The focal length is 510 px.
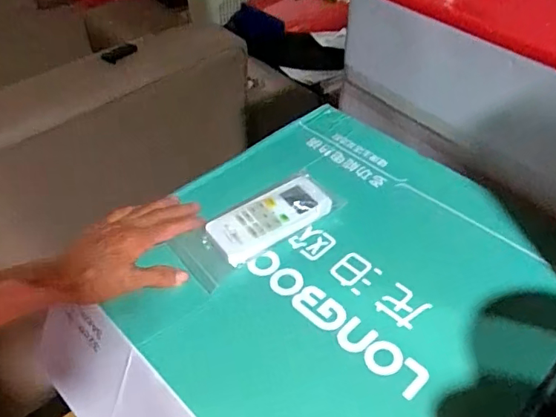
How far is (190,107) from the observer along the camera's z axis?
1.34m

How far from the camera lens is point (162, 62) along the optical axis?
3.864 feet

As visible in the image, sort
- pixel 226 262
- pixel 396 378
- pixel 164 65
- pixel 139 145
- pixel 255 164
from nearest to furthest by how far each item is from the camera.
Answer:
pixel 396 378 → pixel 226 262 → pixel 255 164 → pixel 164 65 → pixel 139 145

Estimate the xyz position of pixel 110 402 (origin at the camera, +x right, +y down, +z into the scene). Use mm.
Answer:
(-154, 179, 461)

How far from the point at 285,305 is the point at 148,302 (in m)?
0.13

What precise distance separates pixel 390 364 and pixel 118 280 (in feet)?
0.81

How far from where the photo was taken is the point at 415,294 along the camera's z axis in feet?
1.55

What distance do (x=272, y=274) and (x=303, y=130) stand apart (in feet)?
0.73

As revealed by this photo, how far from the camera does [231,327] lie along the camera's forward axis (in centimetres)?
45.6

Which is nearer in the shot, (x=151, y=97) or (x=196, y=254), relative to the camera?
(x=196, y=254)

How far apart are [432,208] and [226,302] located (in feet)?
0.84

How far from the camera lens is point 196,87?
4.200 feet

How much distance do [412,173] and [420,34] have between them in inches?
6.10

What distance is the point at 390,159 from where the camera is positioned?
608mm

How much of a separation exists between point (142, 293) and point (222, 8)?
1.98 m

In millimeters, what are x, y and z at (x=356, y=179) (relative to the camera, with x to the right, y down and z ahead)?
(90, -34, 587)

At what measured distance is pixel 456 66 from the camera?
0.58 metres

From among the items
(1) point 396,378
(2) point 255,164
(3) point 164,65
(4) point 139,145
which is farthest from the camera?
(4) point 139,145

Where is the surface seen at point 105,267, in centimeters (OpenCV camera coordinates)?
(-15.3, 5.2, 44.7)

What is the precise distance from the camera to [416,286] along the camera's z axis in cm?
47.9

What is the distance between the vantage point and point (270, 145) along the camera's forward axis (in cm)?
62.9

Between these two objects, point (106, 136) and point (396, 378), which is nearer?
point (396, 378)

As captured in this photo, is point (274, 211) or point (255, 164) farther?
point (255, 164)
